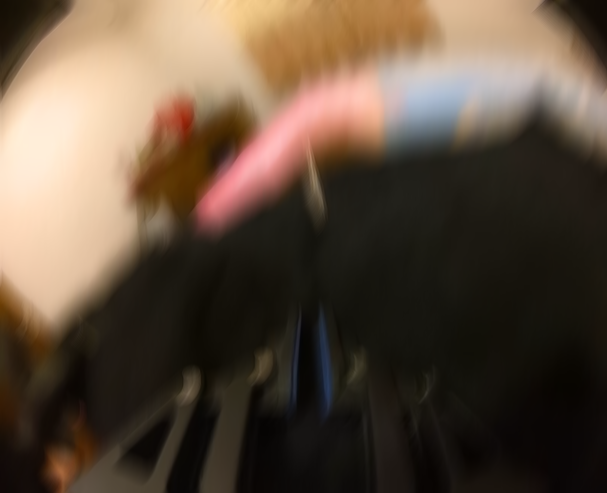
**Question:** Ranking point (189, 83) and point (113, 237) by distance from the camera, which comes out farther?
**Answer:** Point (189, 83)

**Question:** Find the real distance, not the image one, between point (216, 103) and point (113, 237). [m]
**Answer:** 1.36 metres

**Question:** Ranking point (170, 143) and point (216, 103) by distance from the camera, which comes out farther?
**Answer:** Point (216, 103)

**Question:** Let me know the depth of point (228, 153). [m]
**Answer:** 1.63 metres

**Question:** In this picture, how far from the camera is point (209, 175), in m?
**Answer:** 1.39 metres

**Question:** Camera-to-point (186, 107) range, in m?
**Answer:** 1.48 metres

